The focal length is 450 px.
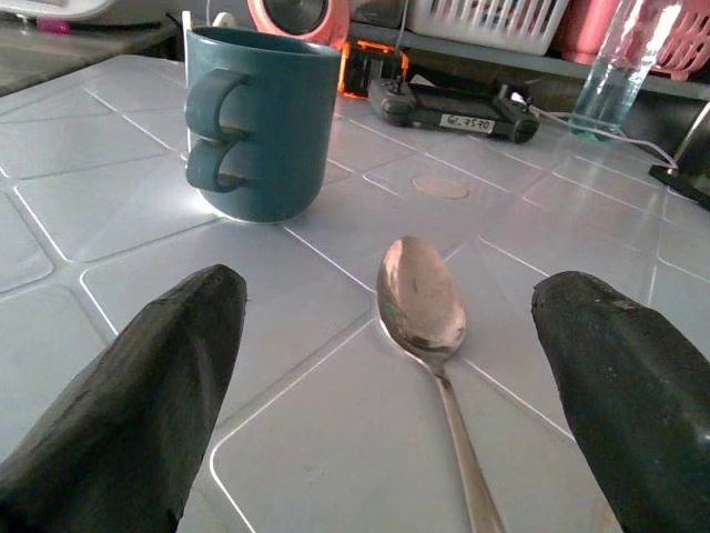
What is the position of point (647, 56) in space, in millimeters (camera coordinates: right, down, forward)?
(378, -261, 578)

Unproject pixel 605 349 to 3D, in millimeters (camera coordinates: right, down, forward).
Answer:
(42, 15, 75)

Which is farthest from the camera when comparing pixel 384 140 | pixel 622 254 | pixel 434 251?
pixel 384 140

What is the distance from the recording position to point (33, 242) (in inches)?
8.20

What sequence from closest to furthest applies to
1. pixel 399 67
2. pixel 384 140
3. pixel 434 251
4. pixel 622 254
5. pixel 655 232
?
pixel 434 251, pixel 622 254, pixel 655 232, pixel 384 140, pixel 399 67

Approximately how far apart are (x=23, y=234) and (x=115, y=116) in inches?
8.26

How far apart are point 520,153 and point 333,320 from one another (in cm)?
38.1

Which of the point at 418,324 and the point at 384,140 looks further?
the point at 384,140

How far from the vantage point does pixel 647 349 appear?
68 millimetres

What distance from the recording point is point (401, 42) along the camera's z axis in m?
0.641

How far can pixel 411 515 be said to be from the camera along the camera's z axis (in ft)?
0.410

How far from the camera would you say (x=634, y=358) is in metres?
0.068

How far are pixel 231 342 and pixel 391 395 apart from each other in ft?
0.285

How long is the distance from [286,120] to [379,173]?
0.152 m

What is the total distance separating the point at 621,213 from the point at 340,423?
34.7 cm

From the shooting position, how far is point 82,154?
30.3cm

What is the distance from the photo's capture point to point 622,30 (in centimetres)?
57.1

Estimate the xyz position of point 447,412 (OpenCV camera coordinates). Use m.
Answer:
(0.033, 0.055, 0.160)

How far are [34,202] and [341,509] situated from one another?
0.746 ft

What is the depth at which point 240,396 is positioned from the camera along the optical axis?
15.1 cm

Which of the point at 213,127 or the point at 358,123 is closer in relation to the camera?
the point at 213,127

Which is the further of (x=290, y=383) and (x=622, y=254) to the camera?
(x=622, y=254)

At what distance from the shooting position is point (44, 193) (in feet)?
0.820
